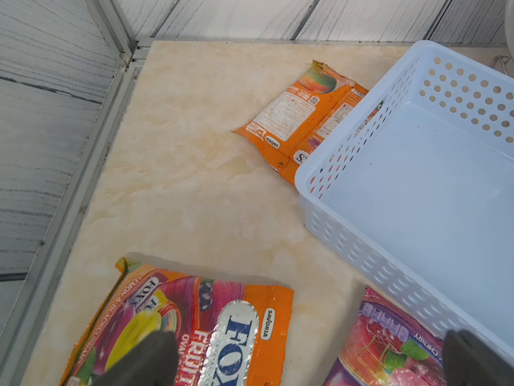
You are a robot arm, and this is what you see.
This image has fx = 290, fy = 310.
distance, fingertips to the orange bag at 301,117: 28 cm
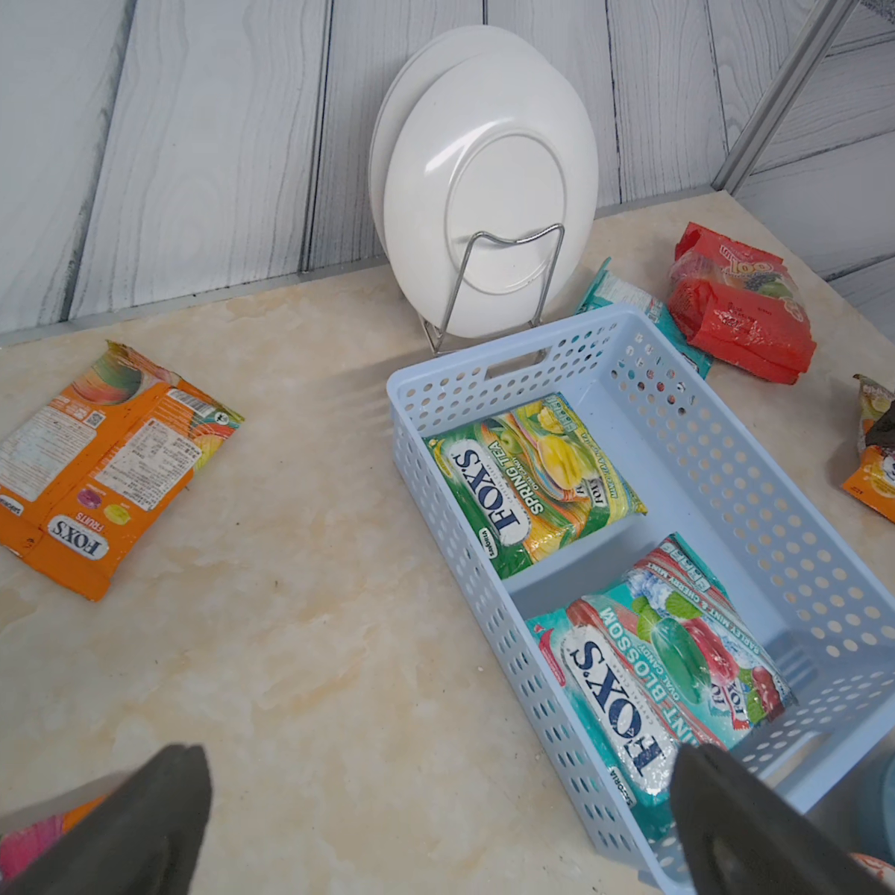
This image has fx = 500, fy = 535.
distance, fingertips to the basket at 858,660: 42 cm
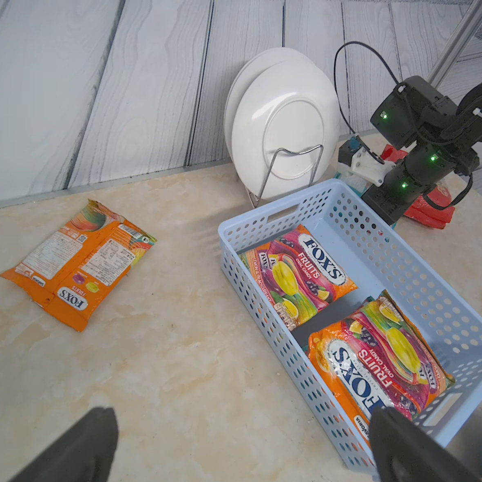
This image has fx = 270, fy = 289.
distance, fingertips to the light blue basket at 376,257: 44 cm
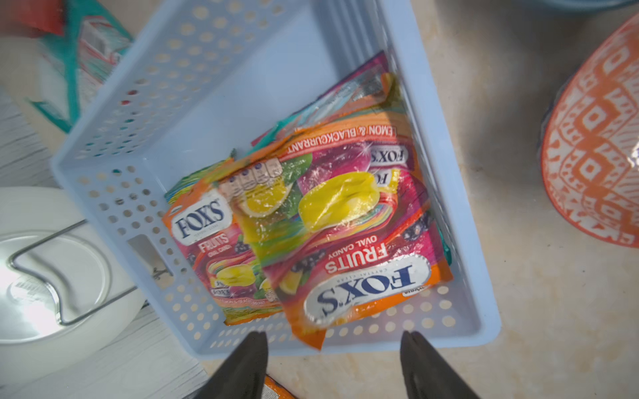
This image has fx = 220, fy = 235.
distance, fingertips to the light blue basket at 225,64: 20 cm
